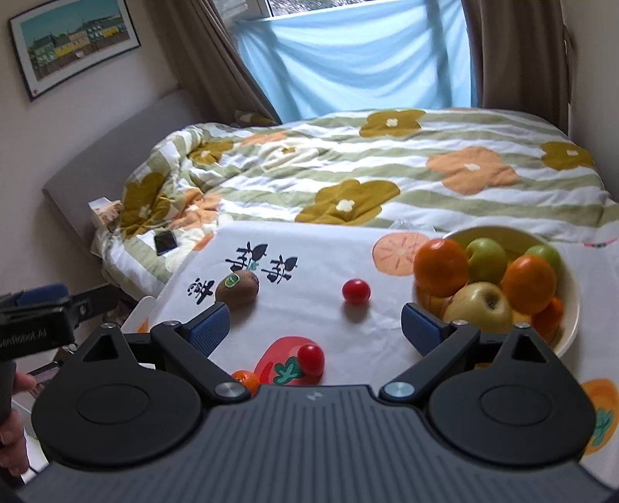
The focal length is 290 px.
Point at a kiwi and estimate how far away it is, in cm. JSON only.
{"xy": [237, 289], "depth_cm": 36.2}
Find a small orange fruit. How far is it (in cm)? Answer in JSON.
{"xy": [439, 264], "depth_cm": 26.0}
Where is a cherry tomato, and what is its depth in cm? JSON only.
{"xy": [310, 357], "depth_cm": 27.5}
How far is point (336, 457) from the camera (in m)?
0.04
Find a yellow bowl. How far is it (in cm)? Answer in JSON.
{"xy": [517, 242], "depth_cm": 29.8}
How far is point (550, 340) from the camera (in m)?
0.21
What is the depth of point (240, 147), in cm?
128.0
